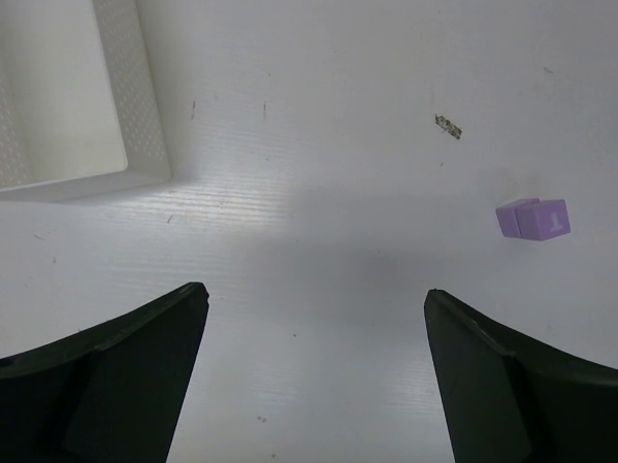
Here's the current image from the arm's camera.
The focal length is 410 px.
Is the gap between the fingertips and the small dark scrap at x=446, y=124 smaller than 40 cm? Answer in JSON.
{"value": true}
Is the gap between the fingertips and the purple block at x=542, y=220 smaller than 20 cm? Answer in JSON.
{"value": false}
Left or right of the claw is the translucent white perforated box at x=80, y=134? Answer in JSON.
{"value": "left"}
